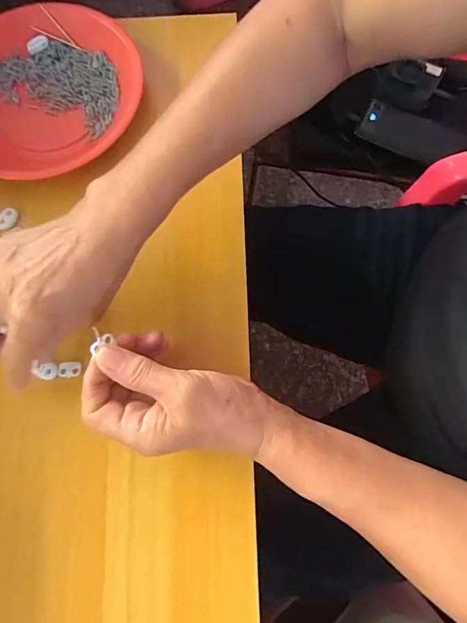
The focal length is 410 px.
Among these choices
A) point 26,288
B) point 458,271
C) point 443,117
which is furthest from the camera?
point 443,117

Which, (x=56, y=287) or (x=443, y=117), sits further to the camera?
(x=443, y=117)

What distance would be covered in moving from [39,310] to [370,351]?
38.3 centimetres

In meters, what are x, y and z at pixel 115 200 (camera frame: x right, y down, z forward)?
(-0.078, -0.074, 0.267)

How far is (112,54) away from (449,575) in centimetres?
50.8

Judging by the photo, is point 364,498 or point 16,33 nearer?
point 364,498

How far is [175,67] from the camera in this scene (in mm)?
464

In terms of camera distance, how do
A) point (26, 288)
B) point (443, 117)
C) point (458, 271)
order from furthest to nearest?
point (443, 117) > point (458, 271) > point (26, 288)

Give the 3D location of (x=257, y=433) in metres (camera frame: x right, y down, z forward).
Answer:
(0.016, 0.081, 0.278)

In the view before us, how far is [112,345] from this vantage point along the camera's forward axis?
0.281 m

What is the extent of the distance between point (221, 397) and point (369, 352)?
0.953 ft

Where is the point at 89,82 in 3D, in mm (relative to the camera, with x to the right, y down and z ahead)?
(-144, -229, 398)

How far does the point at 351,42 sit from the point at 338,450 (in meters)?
0.282

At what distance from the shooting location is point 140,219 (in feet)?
0.902

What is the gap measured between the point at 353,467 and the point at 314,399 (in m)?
0.570

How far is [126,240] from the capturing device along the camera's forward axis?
0.901 feet

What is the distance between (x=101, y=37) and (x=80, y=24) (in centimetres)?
2.6

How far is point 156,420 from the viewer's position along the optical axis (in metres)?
0.269

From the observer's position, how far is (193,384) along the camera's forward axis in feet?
0.884

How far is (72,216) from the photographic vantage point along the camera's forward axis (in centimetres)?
27.9

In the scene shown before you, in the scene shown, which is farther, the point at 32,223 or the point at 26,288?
the point at 32,223

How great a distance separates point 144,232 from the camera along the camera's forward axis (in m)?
0.280

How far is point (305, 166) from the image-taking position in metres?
0.601
